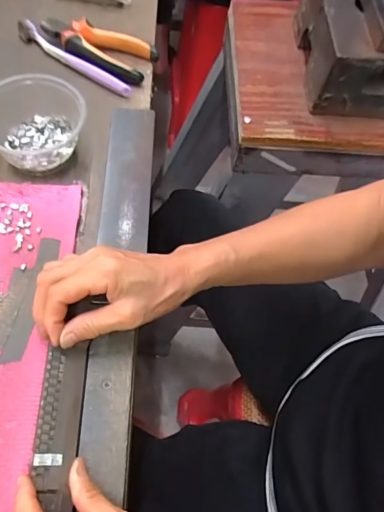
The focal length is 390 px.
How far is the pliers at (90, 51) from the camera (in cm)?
48.4
